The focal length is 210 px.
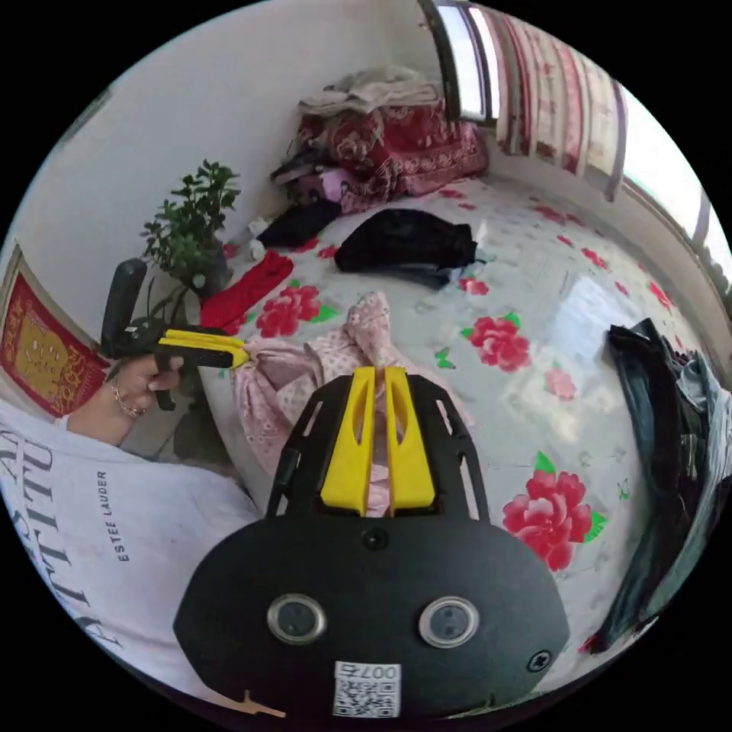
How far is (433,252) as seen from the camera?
0.445 m

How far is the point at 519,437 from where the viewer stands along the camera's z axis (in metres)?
0.303

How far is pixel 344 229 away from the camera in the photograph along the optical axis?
690mm

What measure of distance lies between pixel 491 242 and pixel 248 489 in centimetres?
91.3

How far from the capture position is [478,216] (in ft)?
2.085

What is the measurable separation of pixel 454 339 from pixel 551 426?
0.253 meters

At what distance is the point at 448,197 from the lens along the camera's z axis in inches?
29.17

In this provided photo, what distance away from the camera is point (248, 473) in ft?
1.135

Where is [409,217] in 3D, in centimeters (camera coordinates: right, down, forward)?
(11.7, -44.6, 51.1)

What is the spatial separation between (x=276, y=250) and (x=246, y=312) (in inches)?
12.64

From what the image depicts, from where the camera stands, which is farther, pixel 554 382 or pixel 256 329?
pixel 256 329

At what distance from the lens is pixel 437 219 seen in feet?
1.606

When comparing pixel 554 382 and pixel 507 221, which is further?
pixel 507 221

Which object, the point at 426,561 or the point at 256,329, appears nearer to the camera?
the point at 426,561

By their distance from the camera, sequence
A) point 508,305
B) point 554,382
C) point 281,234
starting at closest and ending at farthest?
1. point 554,382
2. point 508,305
3. point 281,234

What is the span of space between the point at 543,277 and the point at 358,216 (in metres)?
0.700

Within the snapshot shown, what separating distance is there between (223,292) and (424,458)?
2.674 ft

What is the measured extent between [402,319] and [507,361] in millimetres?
233

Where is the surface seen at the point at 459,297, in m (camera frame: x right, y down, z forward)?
(0.213, -0.180, 0.460)

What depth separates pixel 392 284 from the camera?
0.510 m

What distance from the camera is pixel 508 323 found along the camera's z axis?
1.335ft

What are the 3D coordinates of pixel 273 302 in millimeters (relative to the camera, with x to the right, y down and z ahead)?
(-271, -206, 558)

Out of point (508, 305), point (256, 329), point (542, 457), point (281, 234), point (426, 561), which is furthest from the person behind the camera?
point (281, 234)
